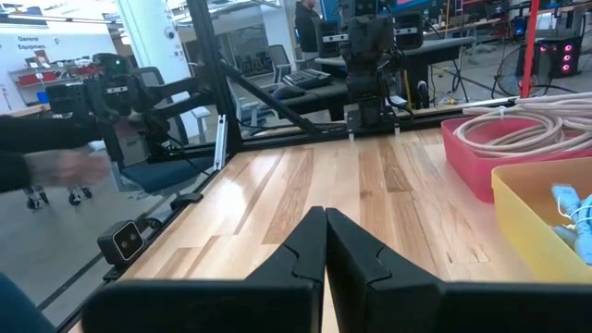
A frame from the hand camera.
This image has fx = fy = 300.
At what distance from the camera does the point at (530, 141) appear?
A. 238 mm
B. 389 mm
B.
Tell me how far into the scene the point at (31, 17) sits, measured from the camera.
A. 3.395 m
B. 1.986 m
A.
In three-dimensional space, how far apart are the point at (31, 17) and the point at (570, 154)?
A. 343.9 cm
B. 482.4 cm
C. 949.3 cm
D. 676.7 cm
B.
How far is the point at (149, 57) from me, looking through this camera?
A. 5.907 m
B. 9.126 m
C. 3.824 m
C.
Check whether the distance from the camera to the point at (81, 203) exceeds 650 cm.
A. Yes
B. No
B.
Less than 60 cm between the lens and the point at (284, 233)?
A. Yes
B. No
A.
